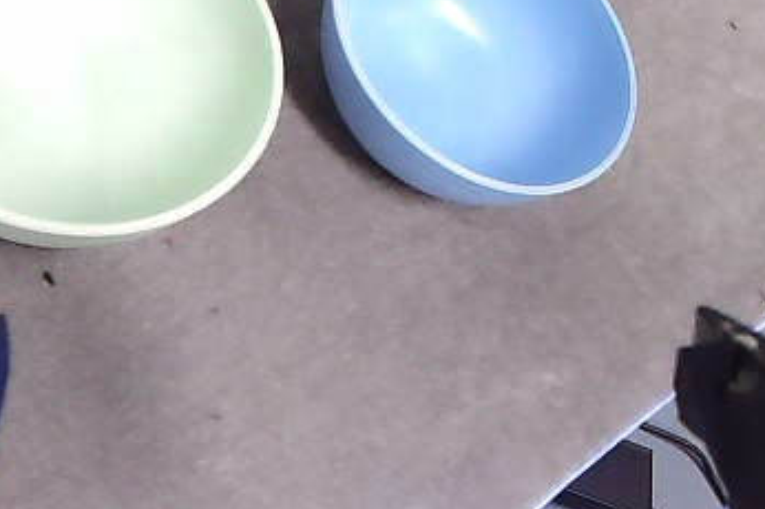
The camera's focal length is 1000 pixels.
forward distance from fingertips along the approach axis to the blue bowl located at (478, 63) - 32.1 centimetres.
left or right from the gripper to the blue bowl - Right.
